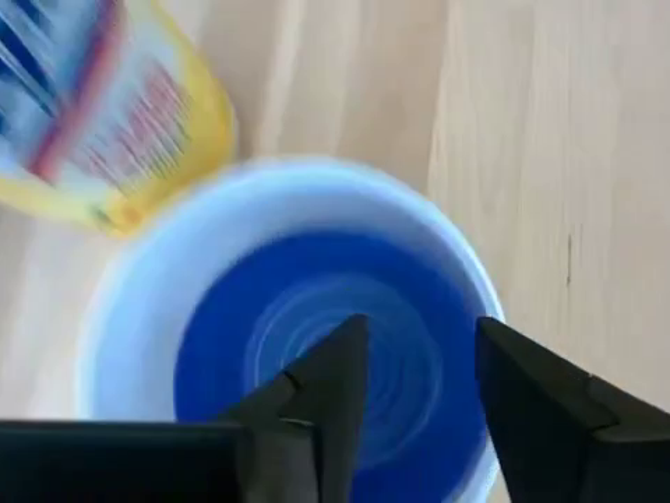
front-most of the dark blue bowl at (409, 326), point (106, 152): point (106, 152)
